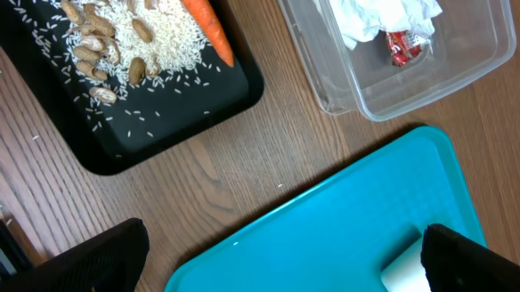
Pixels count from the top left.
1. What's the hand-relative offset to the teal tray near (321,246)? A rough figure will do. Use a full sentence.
The three-part move needed to put the fingertips on the teal tray near (321,246) is 48 mm right, 227 mm down and 203 mm forward.
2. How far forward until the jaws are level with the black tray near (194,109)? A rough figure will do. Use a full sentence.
Depth-wise, along the approach, the black tray near (194,109) lies in front of the fingers by 225 mm.
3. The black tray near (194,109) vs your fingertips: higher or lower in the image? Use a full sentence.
In the image, the black tray near (194,109) appears higher than the fingertips.
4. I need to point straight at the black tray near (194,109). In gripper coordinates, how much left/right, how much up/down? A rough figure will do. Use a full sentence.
The alignment correction needed for the black tray near (194,109) in gripper coordinates is 100 mm left and 45 mm down.
